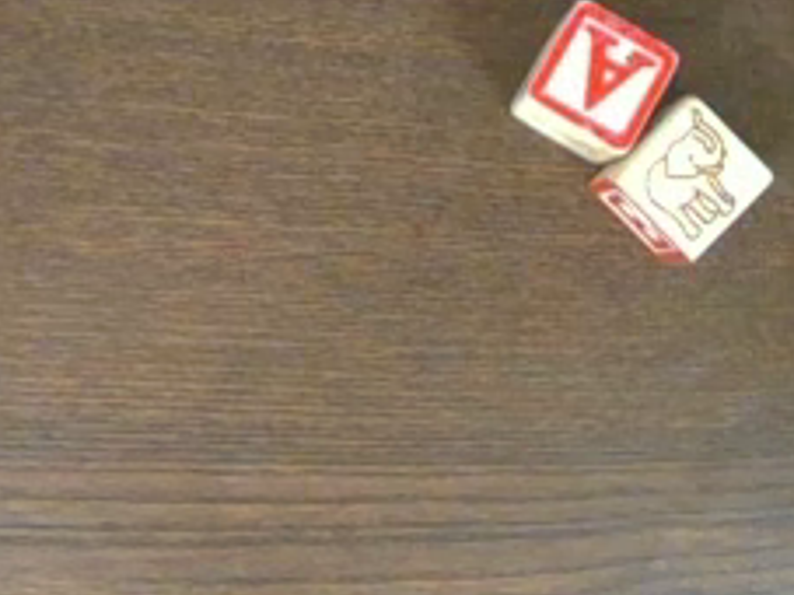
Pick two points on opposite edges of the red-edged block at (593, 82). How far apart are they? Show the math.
Real span ≈ 3.2 cm
Endpoints: (542, 51), (650, 116)
Span in the image = sqrt((650 - 542)^2 + (116 - 51)^2) = 126 px
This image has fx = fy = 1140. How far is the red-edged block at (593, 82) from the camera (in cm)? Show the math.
Depth = focal length * real span / span in the image = 1140 * 3.2 / 126 = 29.0 cm
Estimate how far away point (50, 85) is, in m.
0.309
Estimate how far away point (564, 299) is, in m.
0.312
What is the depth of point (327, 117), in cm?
31.2
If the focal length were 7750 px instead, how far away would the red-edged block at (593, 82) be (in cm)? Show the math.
Depth = focal length * real span / span in the image = 7750 * 3.2 / 126 = 196.8 cm
